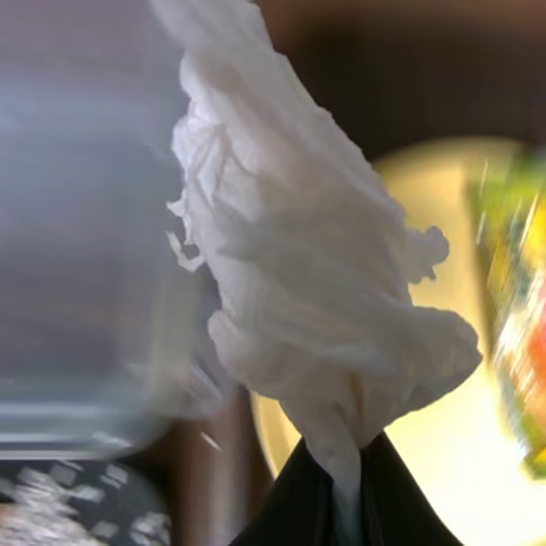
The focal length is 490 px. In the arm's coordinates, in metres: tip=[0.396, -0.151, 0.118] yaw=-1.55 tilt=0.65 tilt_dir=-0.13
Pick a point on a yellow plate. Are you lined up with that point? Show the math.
Yellow plate: at (498, 508)
Spot straight below the gripper: (334, 447)
Offset right in the picture ≈ 0.083 m
Offset up in the picture ≈ -0.045 m
Picture right, in the arm's axes = (cos(yaw), sin(yaw)) = (cos(-1.55), sin(-1.55)) = (0.021, -1.000)
Picture up, in the arm's axes = (-sin(yaw), cos(yaw)) = (1.000, 0.021)
Move = offset right × picture right + offset up × picture up = 0.083 × (0.021, -1.000) + (-0.045) × (1.000, 0.021) = (-0.043, -0.084) m
Target = tip + move = (0.396, -0.151) + (-0.043, -0.084) = (0.353, -0.235) m
Length of the move = √((-0.043)² + (-0.084)²) = 0.094 m
Lined up (within 0.02 m)? 0.094 ≥ 0.02, so no
